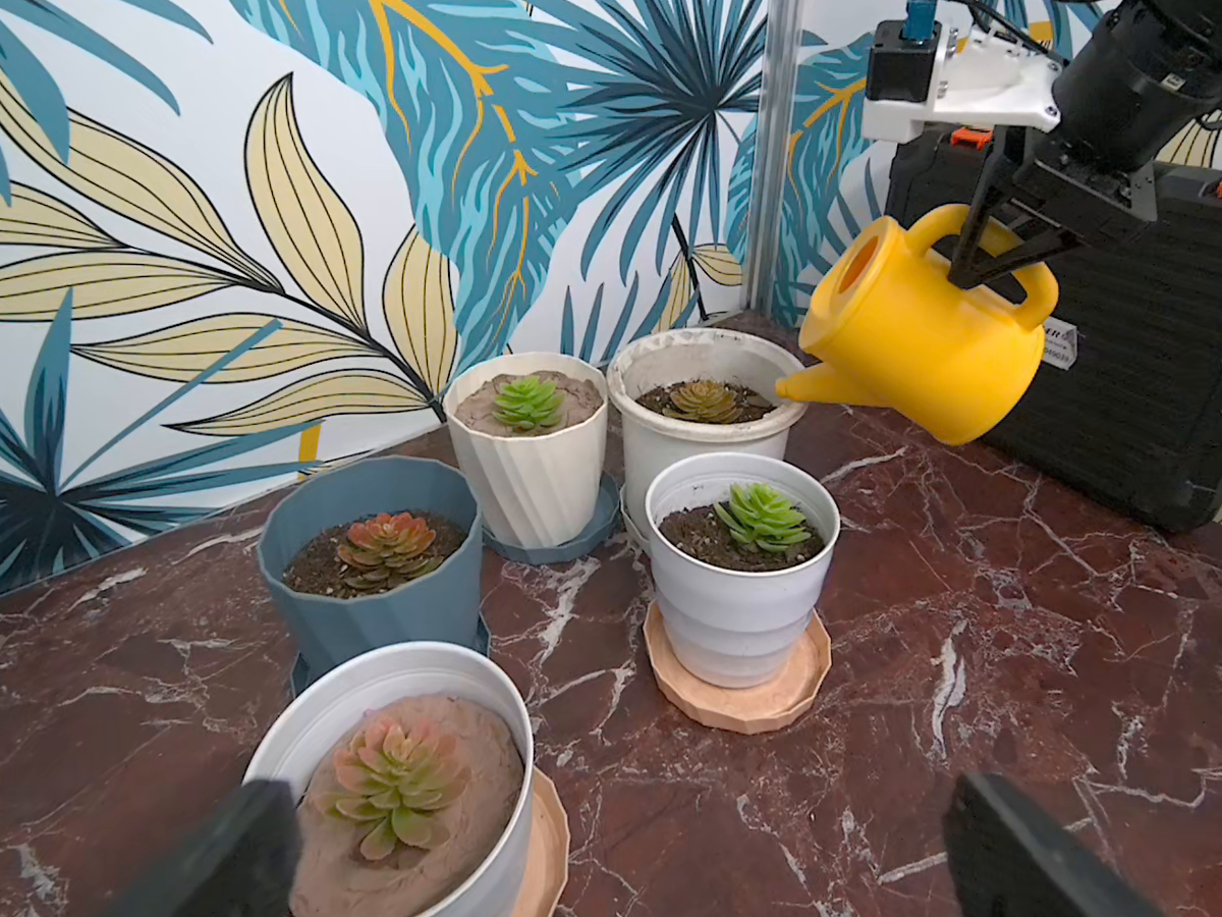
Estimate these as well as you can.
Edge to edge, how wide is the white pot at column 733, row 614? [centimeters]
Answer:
~11.1 centimeters.
